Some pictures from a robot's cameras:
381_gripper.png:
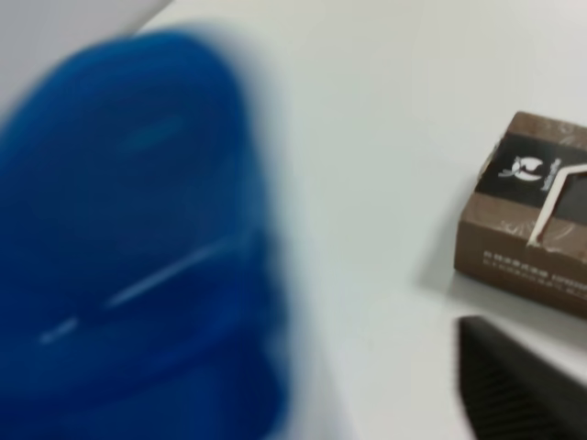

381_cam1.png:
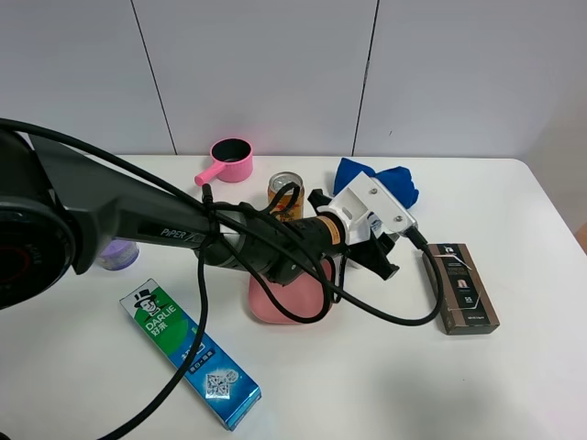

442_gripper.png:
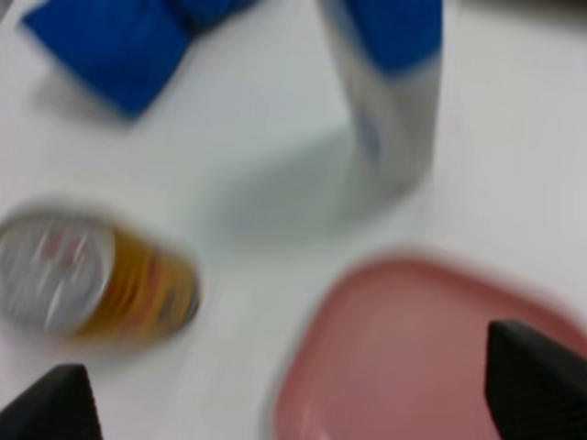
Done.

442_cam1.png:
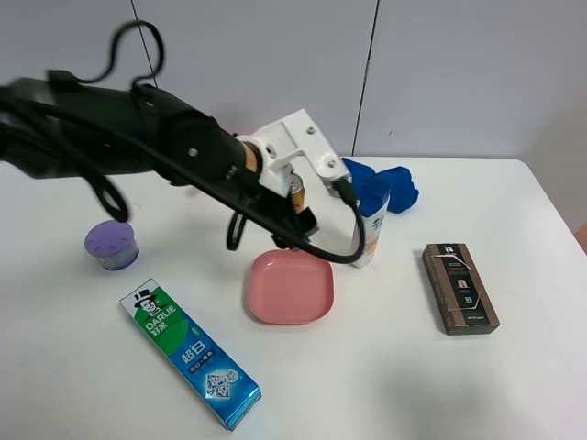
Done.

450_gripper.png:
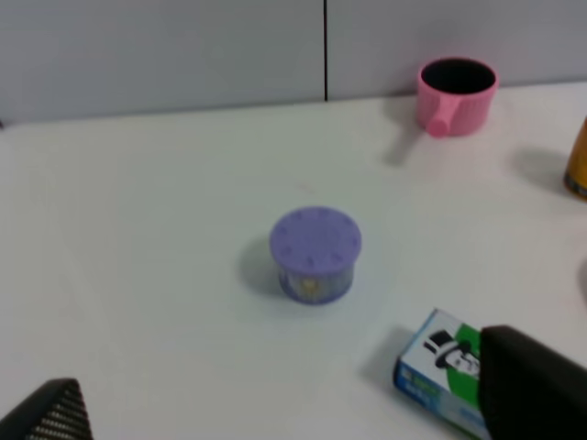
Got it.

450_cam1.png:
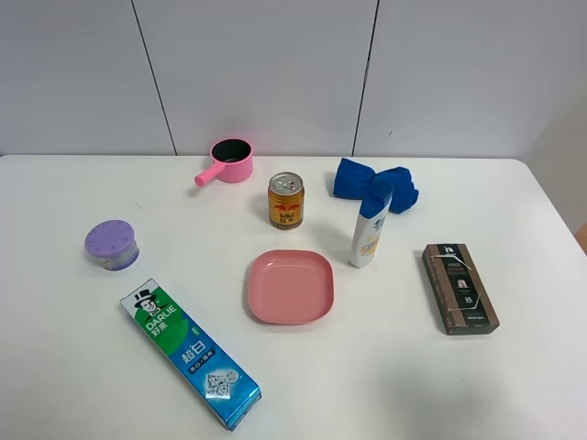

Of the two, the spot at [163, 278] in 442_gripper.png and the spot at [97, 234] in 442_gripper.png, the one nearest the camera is the spot at [97, 234] in 442_gripper.png.
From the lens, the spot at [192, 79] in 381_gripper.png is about 42.1 cm away.
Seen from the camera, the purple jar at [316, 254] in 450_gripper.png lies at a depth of 45.8 cm.
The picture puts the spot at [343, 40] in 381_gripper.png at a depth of 41.7 cm.
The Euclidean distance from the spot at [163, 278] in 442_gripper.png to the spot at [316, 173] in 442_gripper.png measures 11.0 cm.
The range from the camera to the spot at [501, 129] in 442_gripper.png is 31.0 cm.
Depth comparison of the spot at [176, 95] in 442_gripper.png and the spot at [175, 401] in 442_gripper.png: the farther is the spot at [176, 95] in 442_gripper.png.
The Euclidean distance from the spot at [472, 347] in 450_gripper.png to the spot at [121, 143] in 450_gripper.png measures 49.3 cm.
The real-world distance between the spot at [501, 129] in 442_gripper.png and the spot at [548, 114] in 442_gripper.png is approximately 2.5 cm.
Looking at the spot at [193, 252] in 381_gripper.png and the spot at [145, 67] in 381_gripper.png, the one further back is the spot at [145, 67] in 381_gripper.png.
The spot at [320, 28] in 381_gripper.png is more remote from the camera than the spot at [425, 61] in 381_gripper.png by 5.7 cm.
